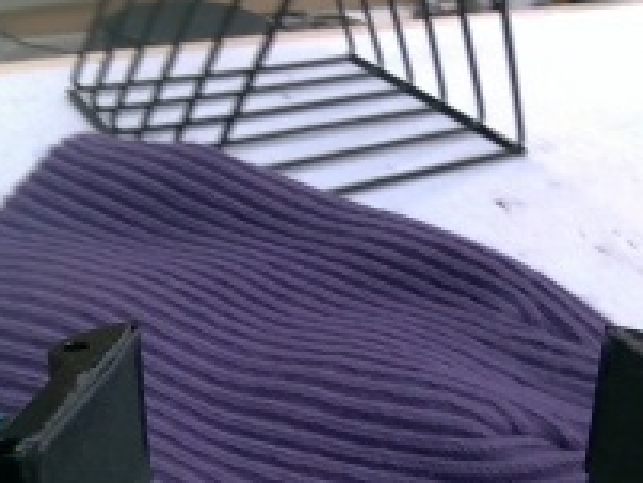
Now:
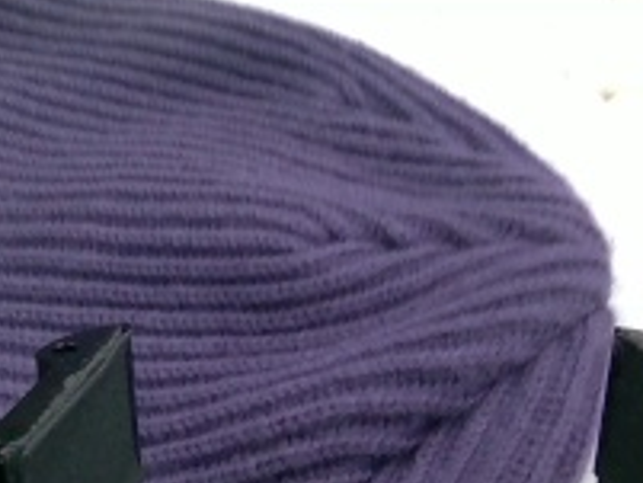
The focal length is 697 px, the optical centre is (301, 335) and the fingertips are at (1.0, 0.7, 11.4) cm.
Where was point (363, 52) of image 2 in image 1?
[543, 281]
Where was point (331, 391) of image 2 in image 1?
out of view
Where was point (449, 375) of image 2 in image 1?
out of view
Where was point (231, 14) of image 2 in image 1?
[436, 236]
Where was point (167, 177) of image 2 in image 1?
[380, 359]
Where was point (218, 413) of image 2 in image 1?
out of view
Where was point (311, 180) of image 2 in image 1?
[496, 380]
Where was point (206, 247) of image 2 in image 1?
[411, 422]
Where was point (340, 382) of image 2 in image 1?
out of view
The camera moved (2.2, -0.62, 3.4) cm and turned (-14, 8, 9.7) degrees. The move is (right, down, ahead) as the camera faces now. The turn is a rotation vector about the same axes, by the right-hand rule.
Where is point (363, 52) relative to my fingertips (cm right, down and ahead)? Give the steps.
Match in image 1: (543, 281)
Lens distortion: small
Without the rotation = (543, 281) rotated by (14, -8, -9.7) degrees = (421, 75)
Disparity in x = 421 − 363 = 58 px
Pixels from centre = 421 − 301 = 120 px
Depth = (focal length × move right − pixels from centre × move ahead) / disparity = (697 × 2.2 − 120 × 3.4) / 58 = (1533.4 − 408) / 58 = 1125.4 / 58 = 19.4 cm
Right of the camera = (x − centre x) × depth / focal length = (363 − 301) × 19.4 / 697 = 1.7 cm
Down from the camera = (y − centre y) × depth / focal length = (52 − 335) × 19.4 / 697 = -7.9 cm
From the fingertips = (right, down, depth) − fingertips = (1.7, -7.9, 19.4) − (1.0, 0.7, 11.4) = (0.7, -8.6, 8.0) cm
Is that point where the fingertips would close? no
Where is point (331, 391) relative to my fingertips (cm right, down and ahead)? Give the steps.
Match in image 1: out of view, so can't triangulate
Estimated depth ≈ 12.7 cm
Right of the camera = (x − centre x) × depth / focal length = (331 − 301) × 12.7 / 697 = 0.5 cm
Down from the camera = (y − centre y) × depth / focal length = (391 − 335) × 12.7 / 697 = 1.0 cm
From the fingertips = (right, down, depth) − fingertips = (0.5, 1.0, 12.7) − (1.0, 0.7, 11.4) = (-0.5, 0.3, 1.3) cm
Is that point where the fingertips would close? maybe
